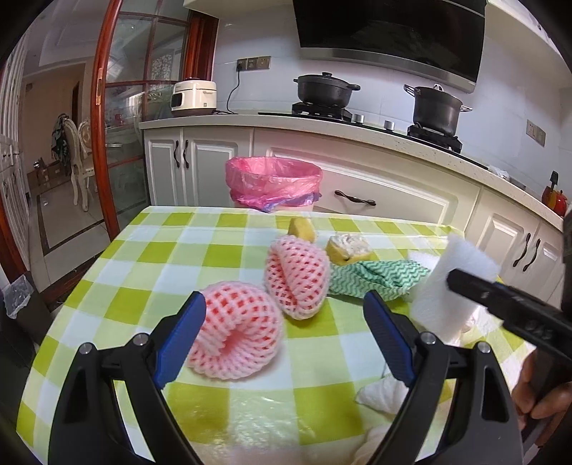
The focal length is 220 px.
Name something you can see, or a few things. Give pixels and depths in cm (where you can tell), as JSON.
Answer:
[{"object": "pink bag", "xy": [274, 184], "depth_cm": 46.0}, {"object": "pink foam fruit net", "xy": [236, 336]}, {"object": "green patterned cloth", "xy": [379, 277], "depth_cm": 23.7}]

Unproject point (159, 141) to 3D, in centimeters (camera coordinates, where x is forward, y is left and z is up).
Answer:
(91.0, 63.3, 47.7)

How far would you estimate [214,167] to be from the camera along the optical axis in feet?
2.723

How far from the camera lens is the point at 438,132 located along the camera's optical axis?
58.8 cm

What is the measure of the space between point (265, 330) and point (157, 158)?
1.153 metres

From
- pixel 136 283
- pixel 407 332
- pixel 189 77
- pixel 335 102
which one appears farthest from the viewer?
pixel 189 77

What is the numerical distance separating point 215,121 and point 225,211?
46.4cm

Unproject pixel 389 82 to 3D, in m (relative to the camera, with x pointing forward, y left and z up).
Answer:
(0.830, -0.534, 0.780)

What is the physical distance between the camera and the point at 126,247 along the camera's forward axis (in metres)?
0.310

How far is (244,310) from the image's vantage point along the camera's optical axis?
0.493 feet

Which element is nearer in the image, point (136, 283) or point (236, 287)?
point (236, 287)

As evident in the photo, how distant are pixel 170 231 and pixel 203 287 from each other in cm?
16.5

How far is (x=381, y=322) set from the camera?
0.291 ft

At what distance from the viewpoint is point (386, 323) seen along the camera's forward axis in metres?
0.084

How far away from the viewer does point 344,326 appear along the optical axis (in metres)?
0.230

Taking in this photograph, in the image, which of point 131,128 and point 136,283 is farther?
point 131,128

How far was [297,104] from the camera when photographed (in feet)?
2.523

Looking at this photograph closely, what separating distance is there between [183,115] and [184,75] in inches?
18.39
